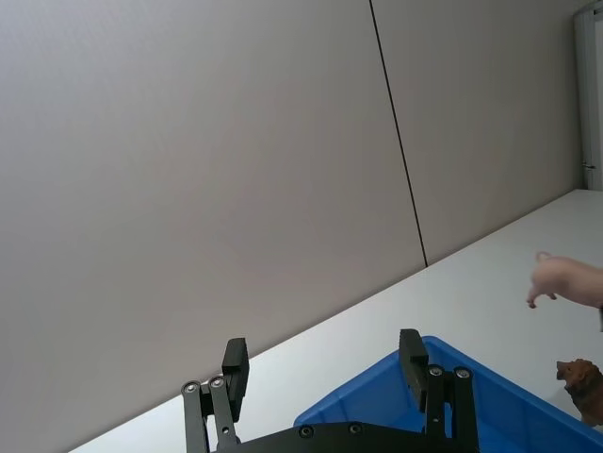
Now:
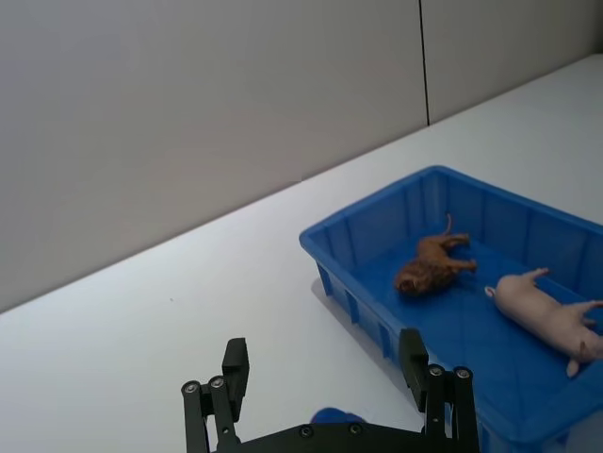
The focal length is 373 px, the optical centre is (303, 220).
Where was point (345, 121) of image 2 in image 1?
[344, 270]
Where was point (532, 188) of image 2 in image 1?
[532, 347]
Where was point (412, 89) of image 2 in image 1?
[406, 235]
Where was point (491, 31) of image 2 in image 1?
[474, 179]
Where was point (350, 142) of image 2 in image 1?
[351, 288]
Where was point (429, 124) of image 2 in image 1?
[427, 264]
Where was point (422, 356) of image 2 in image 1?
on the gripper
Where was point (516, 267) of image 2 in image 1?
out of view
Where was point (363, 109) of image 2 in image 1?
[360, 257]
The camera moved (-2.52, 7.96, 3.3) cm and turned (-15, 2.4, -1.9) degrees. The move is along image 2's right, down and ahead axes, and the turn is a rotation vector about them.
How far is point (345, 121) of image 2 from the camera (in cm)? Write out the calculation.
Same point in image 1: (344, 270)
Lens distortion: small
Without the rotation = (344, 270) rotated by (15, -2.4, 1.9) degrees = (328, 173)
Shift in y = 173 - 121 = 52 px
Pixels from centre = 173 - 220 = -47 px
Depth = (focal length × move down - pixels from centre × move ahead) / shift = (373 × 7.96 - (-47) × 3.3) / 52 = (2969.08 - (-155.1)) / 52 = 3124.18 / 52 = 60.1 cm
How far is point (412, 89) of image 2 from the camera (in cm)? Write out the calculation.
Same point in image 1: (406, 235)
Lens distortion: small
Without the rotation = (406, 235) rotated by (15, -2.4, 1.9) degrees = (393, 140)
Shift in y = 140 - 89 = 51 px
Pixels from centre = 140 - 220 = -80 px
Depth = (focal length × move down - pixels from centre × move ahead) / shift = (373 × 7.96 - (-80) × 3.3) / 51 = (2969.08 - (-264)) / 51 = 3233.08 / 51 = 63.4 cm
